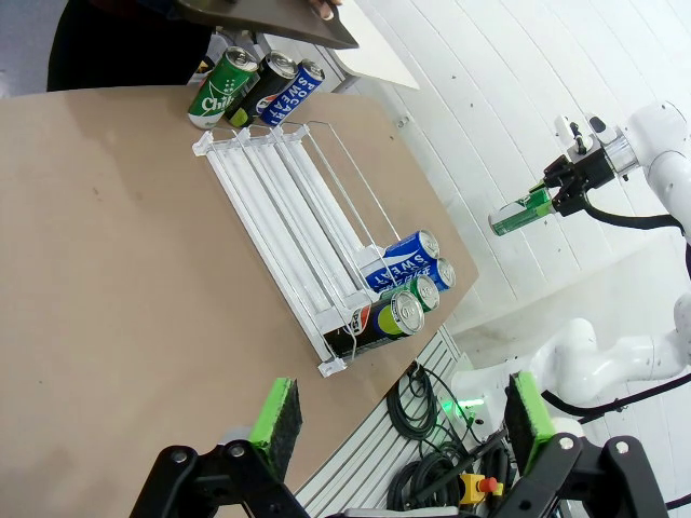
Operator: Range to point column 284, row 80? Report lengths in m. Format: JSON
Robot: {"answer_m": 0.534}
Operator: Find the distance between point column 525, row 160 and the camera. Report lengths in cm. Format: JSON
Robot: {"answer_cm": 173.6}
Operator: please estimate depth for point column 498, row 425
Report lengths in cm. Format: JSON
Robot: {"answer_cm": 91.0}
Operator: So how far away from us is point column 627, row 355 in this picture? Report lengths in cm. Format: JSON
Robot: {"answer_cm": 66.8}
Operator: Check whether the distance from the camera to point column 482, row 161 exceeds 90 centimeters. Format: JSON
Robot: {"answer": true}
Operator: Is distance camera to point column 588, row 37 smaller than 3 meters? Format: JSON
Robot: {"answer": true}
